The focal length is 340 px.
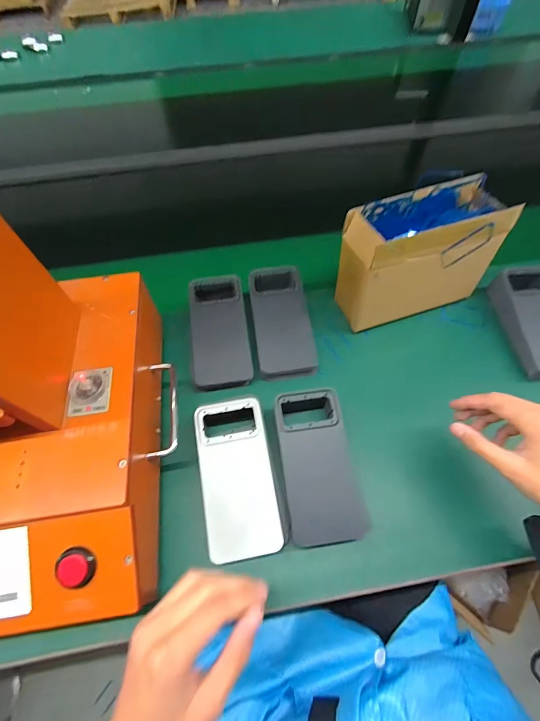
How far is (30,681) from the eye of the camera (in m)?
0.877

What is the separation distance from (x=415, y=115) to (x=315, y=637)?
1603mm

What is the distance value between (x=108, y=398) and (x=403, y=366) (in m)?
0.385

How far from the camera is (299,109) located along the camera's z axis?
53.31 inches

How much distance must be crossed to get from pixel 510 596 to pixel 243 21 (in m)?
2.022

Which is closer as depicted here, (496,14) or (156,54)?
(496,14)

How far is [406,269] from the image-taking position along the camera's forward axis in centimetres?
41.0

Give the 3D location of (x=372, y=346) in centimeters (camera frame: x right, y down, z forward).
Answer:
(14.9, -2.0, 48.9)

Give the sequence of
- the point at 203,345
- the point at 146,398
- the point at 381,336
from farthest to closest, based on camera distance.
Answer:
the point at 381,336
the point at 203,345
the point at 146,398

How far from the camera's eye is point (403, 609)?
1.540 feet

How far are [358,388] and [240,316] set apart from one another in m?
0.197

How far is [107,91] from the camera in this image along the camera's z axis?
0.939 m

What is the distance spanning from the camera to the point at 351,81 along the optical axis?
1.256 m

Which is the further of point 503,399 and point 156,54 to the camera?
point 156,54

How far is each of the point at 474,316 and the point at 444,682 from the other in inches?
18.11

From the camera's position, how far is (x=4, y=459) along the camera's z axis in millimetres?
302

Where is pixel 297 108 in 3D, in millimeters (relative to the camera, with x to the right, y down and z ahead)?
(112, -1010, 1353)

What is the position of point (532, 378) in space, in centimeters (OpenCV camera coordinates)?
(34.6, 2.4, 44.5)

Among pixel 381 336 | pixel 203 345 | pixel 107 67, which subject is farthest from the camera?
pixel 107 67

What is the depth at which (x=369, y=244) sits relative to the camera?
37.5cm

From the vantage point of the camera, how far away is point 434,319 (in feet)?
1.637

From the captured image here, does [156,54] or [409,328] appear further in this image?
[156,54]

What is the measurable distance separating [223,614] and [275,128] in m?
1.638
